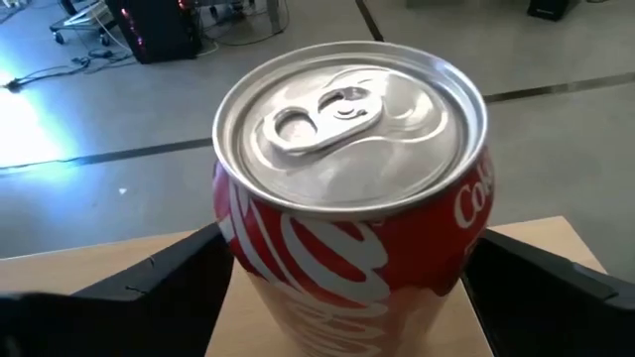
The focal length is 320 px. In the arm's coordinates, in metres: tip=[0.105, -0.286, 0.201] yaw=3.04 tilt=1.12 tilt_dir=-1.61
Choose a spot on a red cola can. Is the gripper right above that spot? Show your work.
Red cola can: pixel (347, 199)
Spot straight below the gripper: (354, 234)
Offset right in the picture ≈ 0.000 m
Offset up in the picture ≈ -0.016 m (measured parallel to the ground, though from here the point appears above the landing spot)
Picture right, in the arm's axes = (cos(yaw), sin(yaw)) = (cos(3.04), sin(3.04)) = (-0.995, 0.101)
Picture up, in the arm's axes = (-sin(yaw), cos(yaw)) = (-0.101, -0.995)
Move = offset right × picture right + offset up × picture up = 0.000 × (-0.995, 0.101) + (-0.016) × (-0.101, -0.995) = (0.002, 0.016) m
Goal = tip + move = (0.105, -0.286) + (0.002, 0.016) = (0.107, -0.270) m
Distance to move = √(0.002² + 0.016²) = 0.016 m
Lined up (within 0.02 m)? 0.016 < 0.02, so yes
